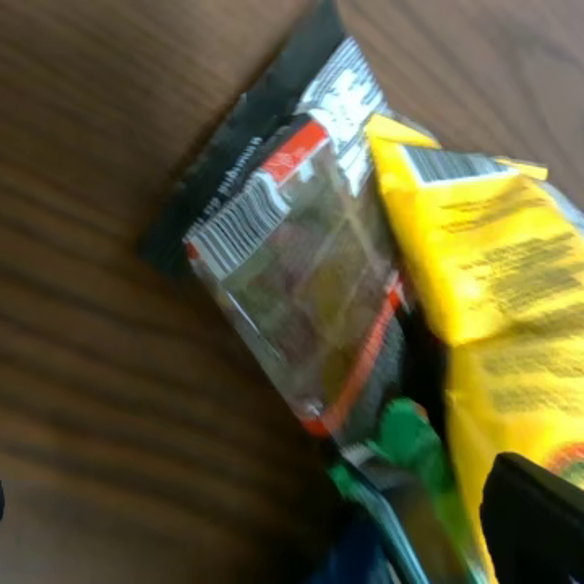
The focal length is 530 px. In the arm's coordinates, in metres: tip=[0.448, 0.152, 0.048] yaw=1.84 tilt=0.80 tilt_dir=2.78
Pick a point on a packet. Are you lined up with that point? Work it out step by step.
Packet: at (575, 391)
Where the gripper would land if lowered straight down: (125, 444)
Gap right in the picture: about 0.107 m
Gap up in the picture: about 0.015 m
Picture right, in the arm's axes = (cos(yaw), sin(yaw)) = (cos(1.84), sin(1.84)) = (-0.266, 0.964)
Picture up, in the arm's axes = (-sin(yaw), cos(yaw)) = (-0.964, -0.266)
Move = gap right * picture right + gap up * picture up = 0.107 * (-0.266, 0.964) + 0.015 * (-0.964, -0.266) = (-0.043, 0.099) m
Goal = tip + move = (0.448, 0.152) + (-0.043, 0.099) = (0.405, 0.251) m
Distance to move = sqrt((-0.043)^2 + 0.099^2) = 0.108 m
Lined up (within 0.02 m)? 0.108 >= 0.02, so no
